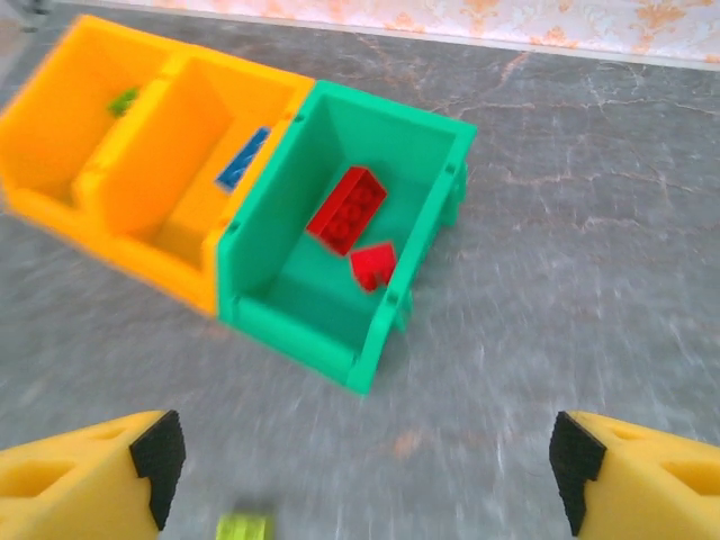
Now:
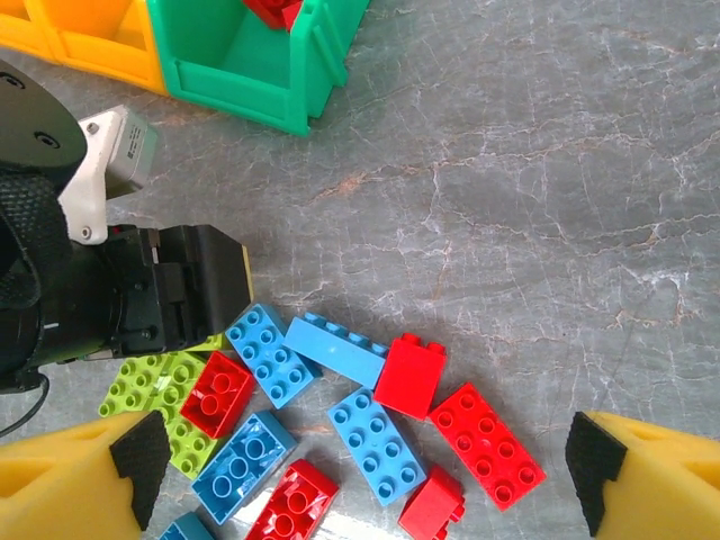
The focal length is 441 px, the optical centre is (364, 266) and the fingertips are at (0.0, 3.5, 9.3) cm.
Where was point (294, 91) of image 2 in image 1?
[364, 365]
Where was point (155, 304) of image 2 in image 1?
out of view
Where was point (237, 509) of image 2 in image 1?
out of view
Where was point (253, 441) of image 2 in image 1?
out of view
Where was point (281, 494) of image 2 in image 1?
out of view
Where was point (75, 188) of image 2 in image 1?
out of view
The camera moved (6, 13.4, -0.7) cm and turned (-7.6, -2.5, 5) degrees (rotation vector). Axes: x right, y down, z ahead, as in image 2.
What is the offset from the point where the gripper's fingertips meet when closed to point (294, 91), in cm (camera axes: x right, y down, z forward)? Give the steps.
Match in image 1: (364, 365)
Lens distortion: small
Without the rotation = (364, 365) rotated by (7.6, 2.5, -5) degrees = (389, 304)
Parallax in y = 304 - 91 = 213 px
Pixels from centre = 304 - 266 = 38 px
Depth = (focal length · move down - pixels from centre · move ahead) / parallax = (441 · 13.4 - 38 · (-0.7)) / 213 = (5909.4 - (-26.6)) / 213 = 5936 / 213 = 27.9 cm
Right of the camera = (x - centre x) · depth / focal length = (294 - 364) · 27.9 / 441 = -4.4 cm
Down from the camera = (y - centre y) · depth / focal length = (91 - 266) · 27.9 / 441 = -11.1 cm
Offset = (right, down, depth) - fingertips = (-4.4, -11.1, 27.9) - (0.0, 3.5, 9.3) = (-4.4, -14.6, 18.6) cm
Would closing now pinch that exact spot? no
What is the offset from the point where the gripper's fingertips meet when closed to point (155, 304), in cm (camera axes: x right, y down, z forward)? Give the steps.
Match in image 1: out of view, so can't triangulate
Depth by eye ≈ 20.4 cm
Right of the camera = (x - centre x) · depth / focal length = (155 - 364) · 20.4 / 441 = -9.7 cm
Down from the camera = (y - centre y) · depth / focal length = (304 - 266) · 20.4 / 441 = 1.8 cm
Offset = (right, down, depth) - fingertips = (-9.7, 1.8, 20.4) - (0.0, 3.5, 9.3) = (-9.7, -1.7, 11.1) cm
Would closing now pinch that exact spot? no
